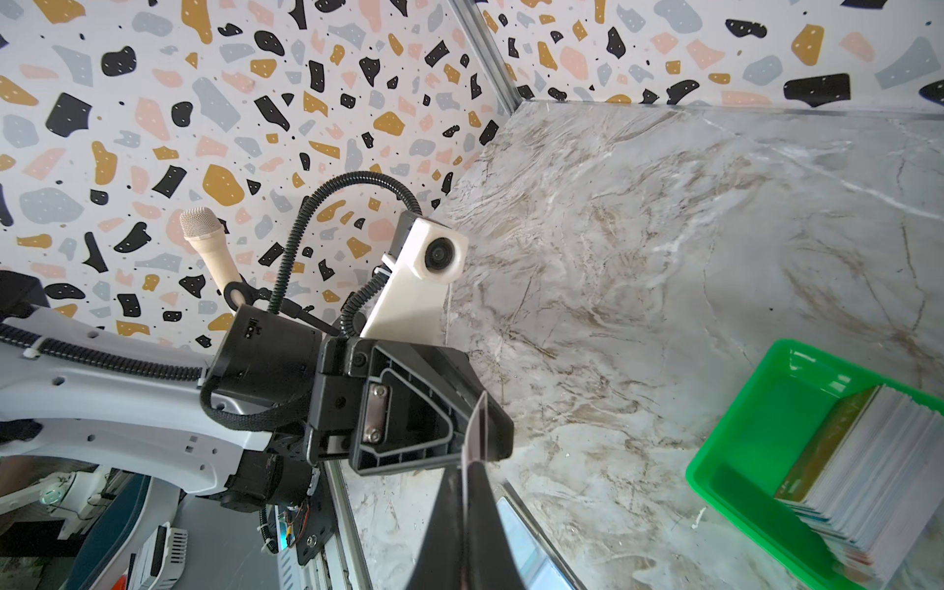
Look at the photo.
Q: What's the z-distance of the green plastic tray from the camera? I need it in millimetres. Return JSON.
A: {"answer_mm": 259}
